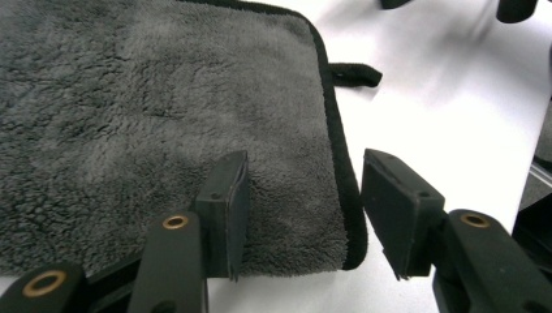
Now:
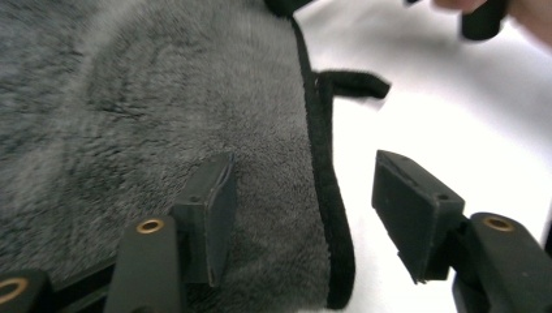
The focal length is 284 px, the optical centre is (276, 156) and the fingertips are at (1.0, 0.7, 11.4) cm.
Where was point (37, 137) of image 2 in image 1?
[97, 127]
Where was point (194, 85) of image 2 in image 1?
[225, 91]
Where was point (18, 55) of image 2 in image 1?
[73, 58]
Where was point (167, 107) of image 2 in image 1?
[202, 110]
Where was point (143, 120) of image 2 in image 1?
[184, 120]
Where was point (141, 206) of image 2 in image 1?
[182, 183]
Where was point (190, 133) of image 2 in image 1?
[224, 127]
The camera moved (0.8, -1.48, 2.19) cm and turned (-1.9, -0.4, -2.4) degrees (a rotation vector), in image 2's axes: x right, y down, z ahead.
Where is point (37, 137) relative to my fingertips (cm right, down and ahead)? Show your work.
Same point in image 1: (97, 127)
Lens distortion: small
With the camera's turn undone = (97, 127) rotated by (1.9, 0.4, 2.4) degrees = (101, 110)
Disparity in x = 101 − 37 = 64 px
Pixels from centre = 101 − 276 = -175 px
Depth = (focal length × move right − pixels from centre × move ahead) ÷ disparity = (284 × 0.8 − (-175) × 2.19) ÷ 64 = (227.2 − (-383.25)) ÷ 64 = 610.45 ÷ 64 = 9.5 cm
Right of the camera = (x − centre x) × depth ÷ focal length = (37 − 276) × 9.5 ÷ 284 = -8.0 cm
Down from the camera = (y − centre y) × depth ÷ focal length = (137 − 156) × 9.5 ÷ 284 = -0.6 cm
From the fingertips = (right, down, depth) − fingertips = (-8.0, -0.6, 9.5) − (1.0, 0.7, 11.4) = (-9.0, -1.3, -1.9) cm
Between the fingers? no
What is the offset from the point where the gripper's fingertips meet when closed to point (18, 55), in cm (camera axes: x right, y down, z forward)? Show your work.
Same point in image 1: (73, 58)
Lens distortion: small
With the camera's turn undone = (73, 58) rotated by (1.9, 0.4, 2.4) degrees = (78, 39)
Disparity in x = 78 − 18 = 60 px
Pixels from centre = 78 − 276 = -198 px
Depth = (focal length × move right − pixels from centre × move ahead) ÷ disparity = (284 × 0.8 − (-198) × 2.19) ÷ 60 = (227.2 − (-433.62)) ÷ 60 = 660.82 ÷ 60 = 11.0 cm
Right of the camera = (x − centre x) × depth ÷ focal length = (18 − 276) × 11.0 ÷ 284 = -10.0 cm
Down from the camera = (y − centre y) × depth ÷ focal length = (55 − 156) × 11.0 ÷ 284 = -3.9 cm
From the fingertips = (right, down, depth) − fingertips = (-10.0, -3.9, 11.0) − (1.0, 0.7, 11.4) = (-11.0, -4.6, -0.4) cm
Between the fingers? no
